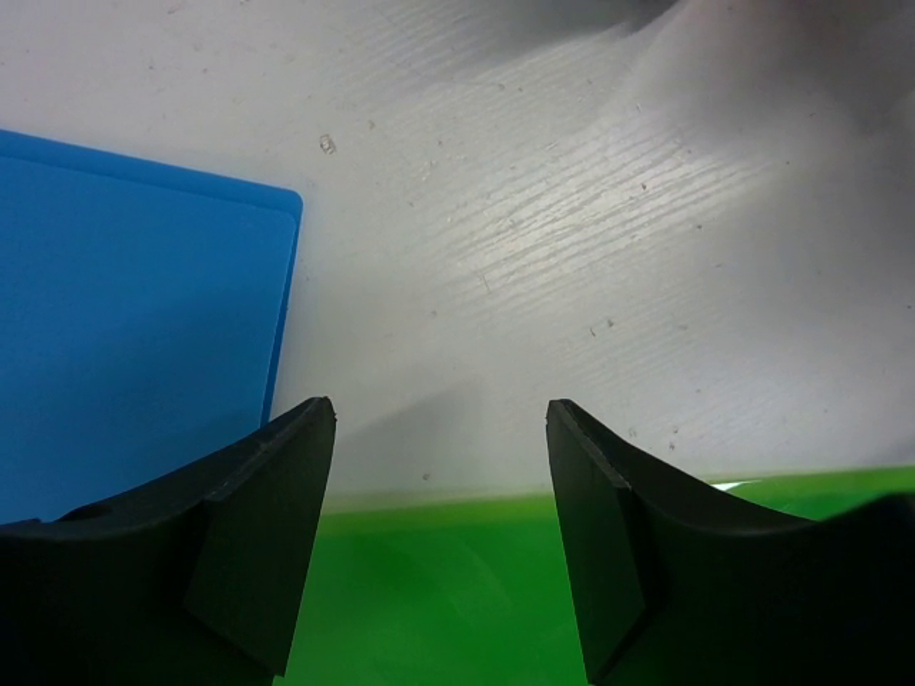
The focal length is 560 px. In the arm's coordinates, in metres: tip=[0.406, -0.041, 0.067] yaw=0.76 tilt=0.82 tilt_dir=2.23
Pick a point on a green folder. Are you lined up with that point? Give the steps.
Green folder: pixel (472, 602)
Where the gripper would land if lowered straight down: (430, 382)
Offset right in the picture ≈ 0.016 m
Offset up in the picture ≈ -0.087 m
Picture right, in the arm's axes = (cos(yaw), sin(yaw)) = (cos(0.76), sin(0.76)) = (0.725, 0.689)
Picture up, in the arm's axes = (-sin(yaw), cos(yaw)) = (-0.689, 0.725)
Move = offset right · picture right + offset up · picture up = 0.016 · (0.725, 0.689) + (-0.087) · (-0.689, 0.725) = (0.072, -0.052) m
Goal = tip + move = (0.406, -0.041) + (0.072, -0.052) = (0.478, -0.093) m
Length of the move = √(0.072² + (-0.052)²) = 0.089 m
Lined up (within 0.02 m)? 0.089 ≥ 0.02, so no
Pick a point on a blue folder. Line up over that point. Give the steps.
Blue folder: pixel (130, 316)
Where the gripper would land if lowered straight down: (430, 382)
Offset right in the picture ≈ -0.104 m
Offset up in the picture ≈ 0.027 m
Picture right, in the arm's axes = (cos(yaw), sin(yaw)) = (cos(0.76), sin(0.76)) = (0.725, 0.689)
Picture up, in the arm's axes = (-sin(yaw), cos(yaw)) = (-0.689, 0.725)
Move = offset right · picture right + offset up · picture up = -0.104 · (0.725, 0.689) + 0.027 · (-0.689, 0.725) = (-0.094, -0.052) m
Goal = tip + move = (0.406, -0.041) + (-0.094, -0.052) = (0.312, -0.093) m
Length of the move = √((-0.094)² + (-0.052)²) = 0.107 m
Already lined up (within 0.02 m)? 0.107 ≥ 0.02, so no
